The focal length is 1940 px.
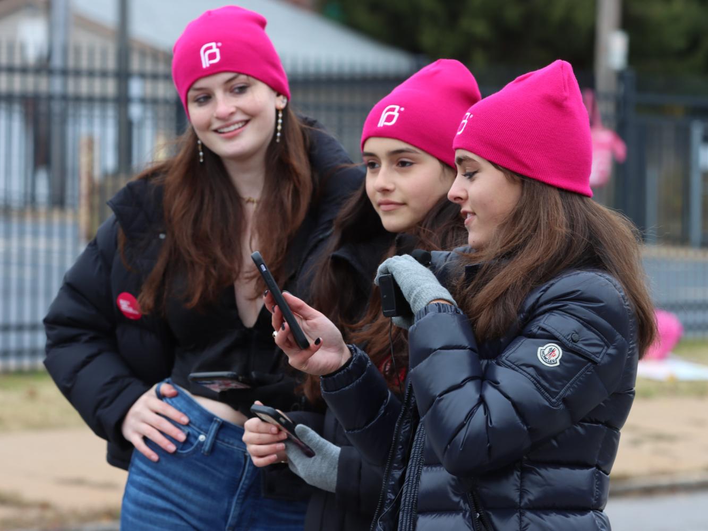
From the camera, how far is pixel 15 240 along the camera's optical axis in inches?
1249

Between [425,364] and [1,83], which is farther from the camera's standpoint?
[1,83]

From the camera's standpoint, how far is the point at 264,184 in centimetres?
559

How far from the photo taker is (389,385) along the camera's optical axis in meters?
4.78

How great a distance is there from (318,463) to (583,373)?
3.75 feet

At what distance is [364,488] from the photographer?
14.9ft

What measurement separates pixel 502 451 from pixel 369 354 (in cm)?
112

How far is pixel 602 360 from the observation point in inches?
148

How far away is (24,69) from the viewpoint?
1664 centimetres

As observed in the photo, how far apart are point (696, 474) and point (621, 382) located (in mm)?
8515

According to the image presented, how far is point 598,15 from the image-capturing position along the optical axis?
55.2 m

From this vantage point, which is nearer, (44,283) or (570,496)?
(570,496)

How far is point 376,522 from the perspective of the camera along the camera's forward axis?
4.24 meters

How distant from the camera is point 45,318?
225 inches

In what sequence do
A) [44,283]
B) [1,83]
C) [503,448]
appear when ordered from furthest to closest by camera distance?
[1,83] > [44,283] > [503,448]

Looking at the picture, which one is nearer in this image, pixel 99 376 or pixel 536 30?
pixel 99 376

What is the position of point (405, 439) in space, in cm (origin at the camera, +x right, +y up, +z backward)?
(11, -38, -423)

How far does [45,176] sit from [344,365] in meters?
15.9

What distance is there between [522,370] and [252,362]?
5.45 ft

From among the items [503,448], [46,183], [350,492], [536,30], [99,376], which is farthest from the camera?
[536,30]

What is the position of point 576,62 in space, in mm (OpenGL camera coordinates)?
(6829, 6233, -59696)

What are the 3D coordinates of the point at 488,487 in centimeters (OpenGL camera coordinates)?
(26, -43, -376)

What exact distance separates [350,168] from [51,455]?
671 cm
